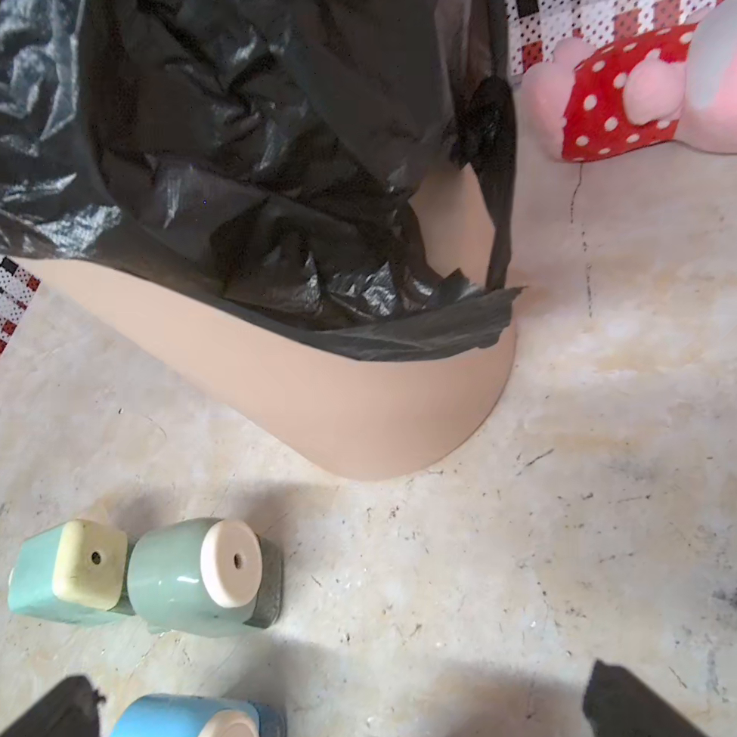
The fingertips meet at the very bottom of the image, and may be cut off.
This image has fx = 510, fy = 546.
**Question:** Does the hand have to go higher or lower in its camera image to point at the black bag at (199, 134)? Tell me briefly.
**Answer:** Up, in the camera frame.

**Question:** does the gripper need to shift right to line up with the black bag at (199, 134)
**Answer:** No.

**Question:** how far forward must the claw go to be level with the black bag at (199, 134)
Use centimeters. Tell me briefly.
**Answer:** 9.8 cm forward.

